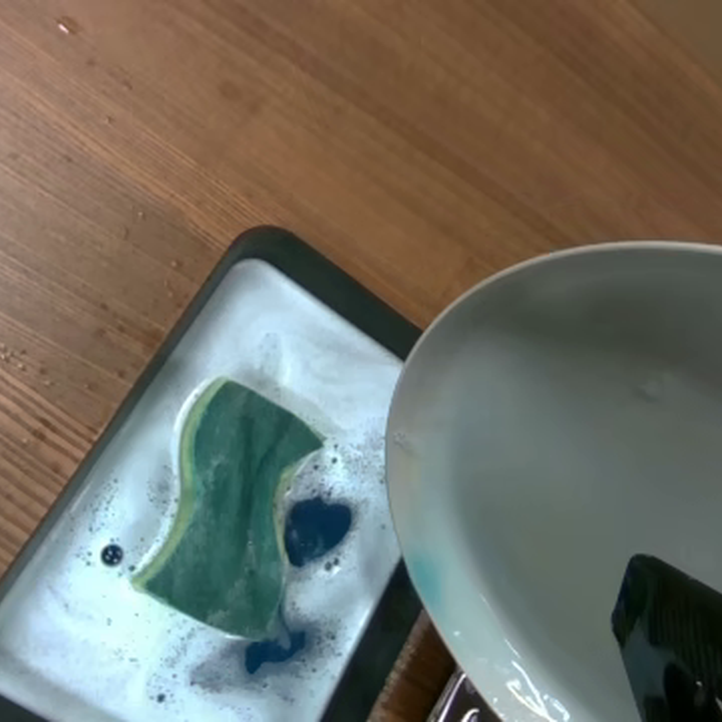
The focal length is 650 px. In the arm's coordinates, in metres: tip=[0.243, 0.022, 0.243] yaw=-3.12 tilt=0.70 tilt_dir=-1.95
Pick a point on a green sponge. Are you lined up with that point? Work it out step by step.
Green sponge: pixel (215, 570)
Going straight down, the gripper lands at: (136, 512)
Error right in the picture: about 0.041 m
Error up in the picture: about -0.030 m
Picture right, in the arm's axes = (cos(yaw), sin(yaw)) = (cos(-3.12), sin(-3.12)) = (-1.000, -0.022)
Picture up, in the arm's axes = (-sin(yaw), cos(yaw)) = (0.022, -1.000)
Move = error right * picture right + error up * picture up = 0.041 * (-1.000, -0.022) + (-0.030) * (0.022, -1.000) = (-0.042, 0.029) m
Target = tip + move = (0.243, 0.022) + (-0.042, 0.029) = (0.201, 0.051) m
Distance to move = sqrt((-0.042)^2 + 0.029^2) = 0.051 m
Lined up (within 0.02 m)? 0.051 >= 0.02, so no
